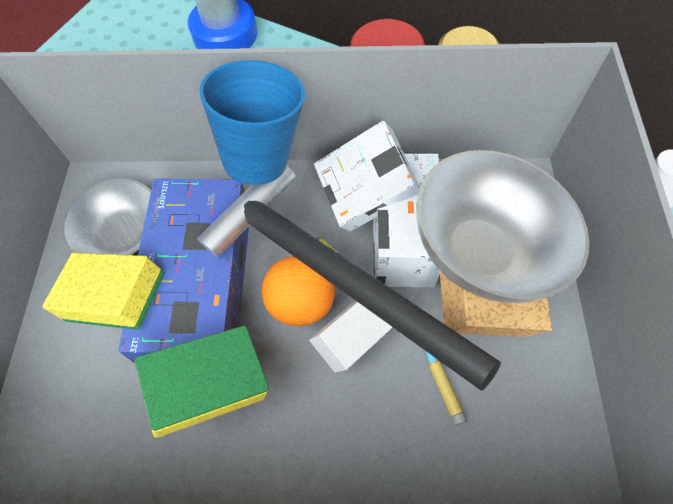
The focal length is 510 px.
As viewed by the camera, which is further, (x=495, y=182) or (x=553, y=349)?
(x=553, y=349)

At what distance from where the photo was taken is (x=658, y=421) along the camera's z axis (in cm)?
40.0

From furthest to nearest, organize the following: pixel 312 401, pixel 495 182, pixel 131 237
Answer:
pixel 131 237 > pixel 312 401 > pixel 495 182

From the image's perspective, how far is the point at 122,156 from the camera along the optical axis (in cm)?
62.8

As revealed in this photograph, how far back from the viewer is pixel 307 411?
496 millimetres

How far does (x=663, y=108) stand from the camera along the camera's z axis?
845 mm

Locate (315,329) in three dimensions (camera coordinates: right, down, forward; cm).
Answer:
(-2.2, 8.1, 53.3)

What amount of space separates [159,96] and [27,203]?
0.614 feet

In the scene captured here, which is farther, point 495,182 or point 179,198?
point 179,198

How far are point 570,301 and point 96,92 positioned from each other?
1.767ft

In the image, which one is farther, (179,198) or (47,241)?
(47,241)

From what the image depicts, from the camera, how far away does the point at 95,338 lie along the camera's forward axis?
1.758 ft

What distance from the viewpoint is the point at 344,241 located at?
578mm

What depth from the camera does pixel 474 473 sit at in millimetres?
467

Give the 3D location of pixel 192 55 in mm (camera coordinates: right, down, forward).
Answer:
(-136, -186, 486)

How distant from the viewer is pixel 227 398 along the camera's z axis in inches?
16.09

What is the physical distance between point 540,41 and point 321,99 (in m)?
0.514

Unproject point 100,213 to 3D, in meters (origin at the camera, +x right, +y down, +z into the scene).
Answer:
(-0.274, -0.044, 0.596)

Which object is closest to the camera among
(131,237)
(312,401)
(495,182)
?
(495,182)

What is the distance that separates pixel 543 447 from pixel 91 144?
587 mm

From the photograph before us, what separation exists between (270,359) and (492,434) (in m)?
0.225

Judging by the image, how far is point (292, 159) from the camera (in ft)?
2.062

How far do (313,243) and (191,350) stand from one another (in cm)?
13.5
